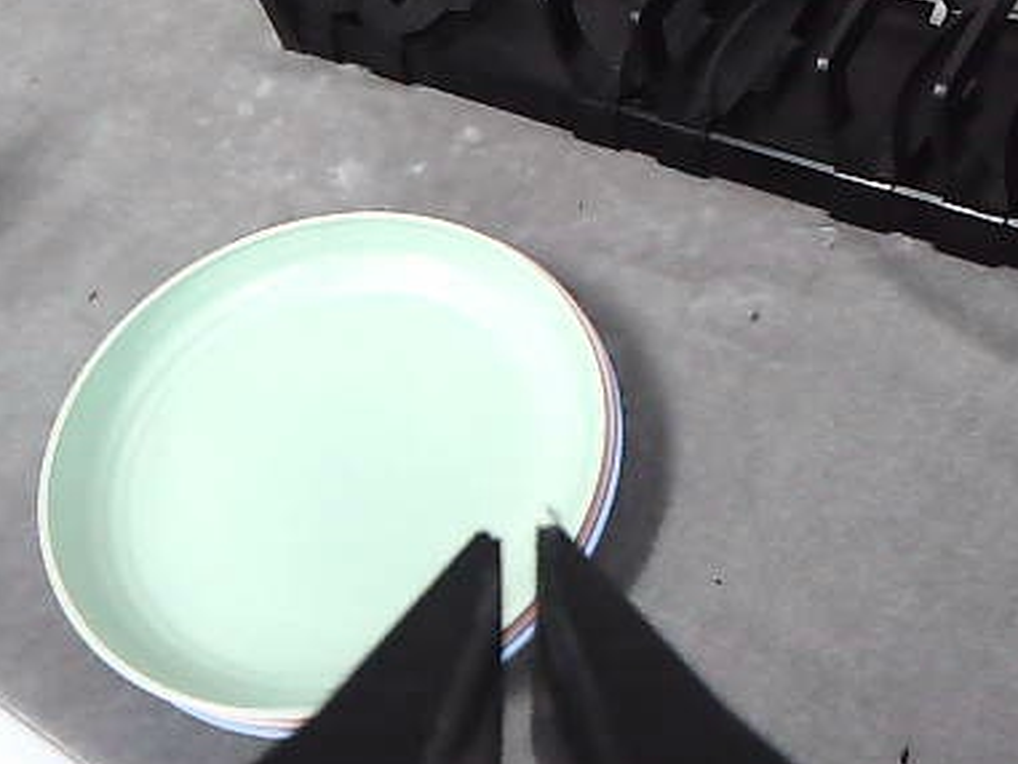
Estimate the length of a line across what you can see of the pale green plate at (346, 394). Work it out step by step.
Actual span ≈ 21.0 cm
Edge pixels: (48, 565), (607, 358)
Apparent span = √((607 − 48)² + (565 − 358)²) = 596 px
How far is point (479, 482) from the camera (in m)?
0.43
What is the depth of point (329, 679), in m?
0.40
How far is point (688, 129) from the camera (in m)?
0.49
